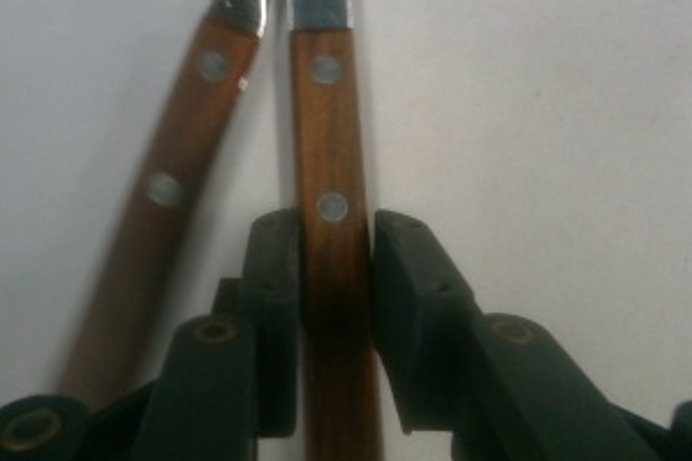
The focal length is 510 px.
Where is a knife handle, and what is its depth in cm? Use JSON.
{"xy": [105, 360], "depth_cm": 9.6}
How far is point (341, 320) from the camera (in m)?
0.086
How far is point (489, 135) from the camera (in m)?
0.116
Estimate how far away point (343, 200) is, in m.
0.087
